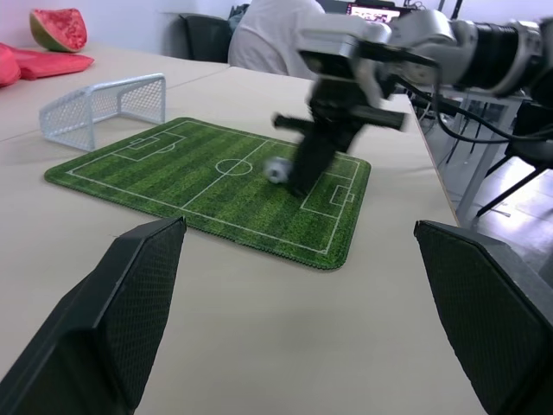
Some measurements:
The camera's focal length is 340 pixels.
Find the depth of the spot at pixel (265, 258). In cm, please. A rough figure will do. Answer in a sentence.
The spot at pixel (265, 258) appears at a camera distance of 21 cm.
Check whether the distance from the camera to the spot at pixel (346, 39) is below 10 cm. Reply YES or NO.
NO
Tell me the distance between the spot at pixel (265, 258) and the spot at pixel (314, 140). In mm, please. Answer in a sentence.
The spot at pixel (265, 258) and the spot at pixel (314, 140) are 125 mm apart.
